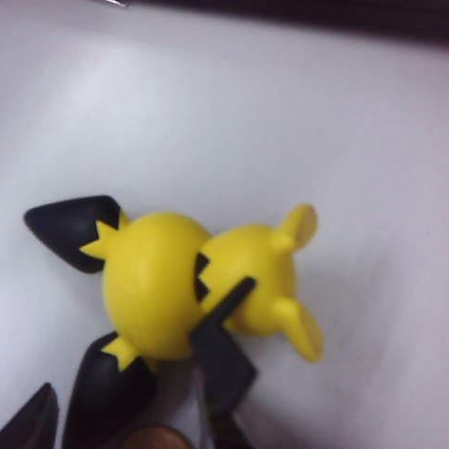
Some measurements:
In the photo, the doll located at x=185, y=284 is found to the right of the gripper.
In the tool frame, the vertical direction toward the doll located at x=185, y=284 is up.
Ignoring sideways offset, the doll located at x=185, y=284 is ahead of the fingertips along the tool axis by 0.006 m.
